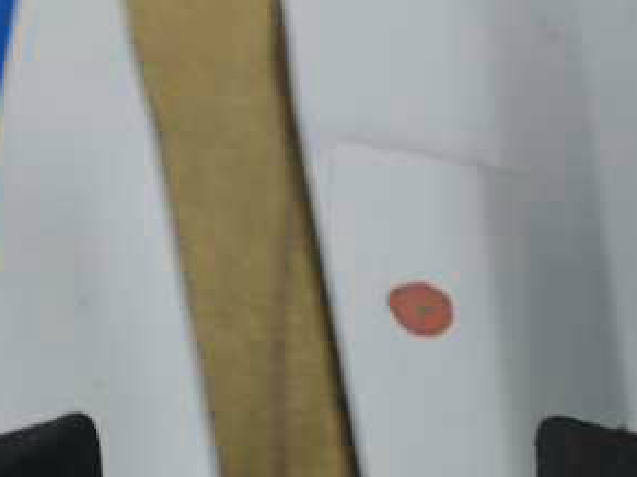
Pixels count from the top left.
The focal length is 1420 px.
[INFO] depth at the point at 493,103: 15.8 in
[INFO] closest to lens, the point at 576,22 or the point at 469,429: the point at 469,429
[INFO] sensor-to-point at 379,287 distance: 13.8 in
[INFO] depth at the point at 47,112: 14.7 in
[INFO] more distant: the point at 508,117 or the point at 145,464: the point at 508,117
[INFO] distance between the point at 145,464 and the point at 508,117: 5.8 in
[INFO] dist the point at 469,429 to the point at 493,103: 4.3 in
